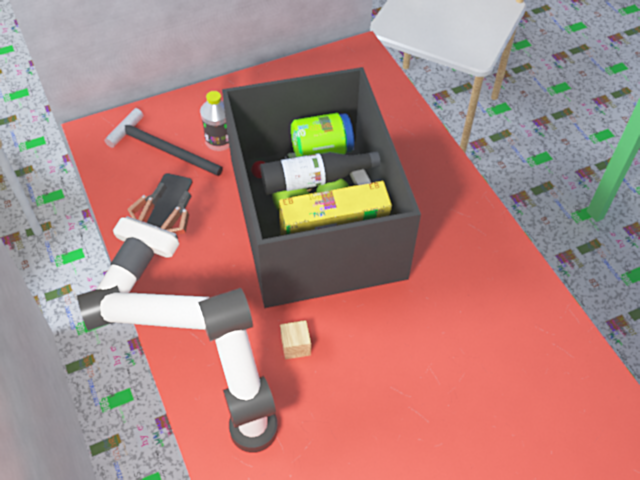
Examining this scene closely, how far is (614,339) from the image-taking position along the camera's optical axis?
2.45 metres

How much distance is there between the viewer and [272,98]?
163.3 centimetres

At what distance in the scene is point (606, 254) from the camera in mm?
2642

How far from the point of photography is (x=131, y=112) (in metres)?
1.82

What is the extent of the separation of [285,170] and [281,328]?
30.1cm

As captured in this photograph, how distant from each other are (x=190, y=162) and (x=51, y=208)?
118.9 centimetres

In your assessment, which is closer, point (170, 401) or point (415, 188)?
point (170, 401)

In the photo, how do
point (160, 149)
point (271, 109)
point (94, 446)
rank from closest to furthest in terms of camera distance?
point (271, 109) → point (160, 149) → point (94, 446)

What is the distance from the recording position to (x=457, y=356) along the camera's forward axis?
1.49 metres

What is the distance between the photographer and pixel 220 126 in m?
1.73

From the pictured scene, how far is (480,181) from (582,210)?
3.806ft

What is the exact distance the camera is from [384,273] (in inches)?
60.80

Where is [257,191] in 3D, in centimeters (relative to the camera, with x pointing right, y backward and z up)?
(-13.8, -171.5, 10.7)

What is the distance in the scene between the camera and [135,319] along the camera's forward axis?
1.30 metres

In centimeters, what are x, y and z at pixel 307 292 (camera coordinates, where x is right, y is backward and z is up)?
(-2.5, -153.4, -10.3)

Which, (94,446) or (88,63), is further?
(94,446)

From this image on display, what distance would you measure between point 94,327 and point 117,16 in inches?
29.18
